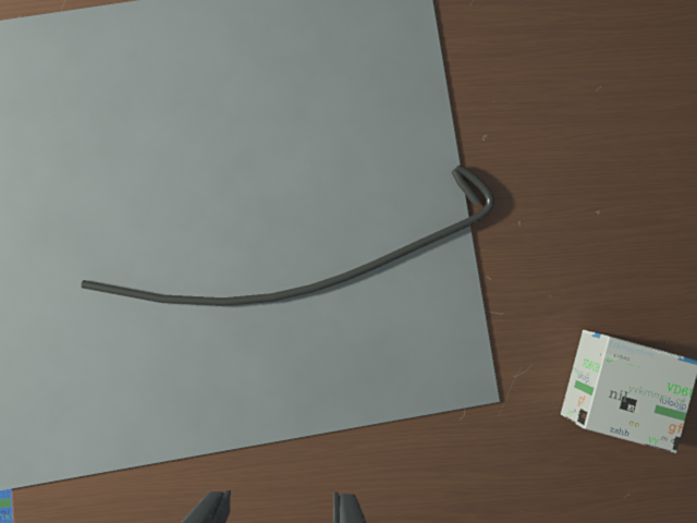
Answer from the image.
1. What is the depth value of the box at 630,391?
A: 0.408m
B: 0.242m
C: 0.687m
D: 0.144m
A
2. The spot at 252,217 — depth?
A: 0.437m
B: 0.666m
A
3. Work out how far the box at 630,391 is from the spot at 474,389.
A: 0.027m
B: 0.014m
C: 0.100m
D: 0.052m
C
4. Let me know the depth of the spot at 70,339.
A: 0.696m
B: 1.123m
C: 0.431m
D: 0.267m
C
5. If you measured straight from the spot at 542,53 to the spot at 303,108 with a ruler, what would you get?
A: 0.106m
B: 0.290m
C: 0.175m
C
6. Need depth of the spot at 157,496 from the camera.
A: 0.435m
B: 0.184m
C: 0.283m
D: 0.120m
A
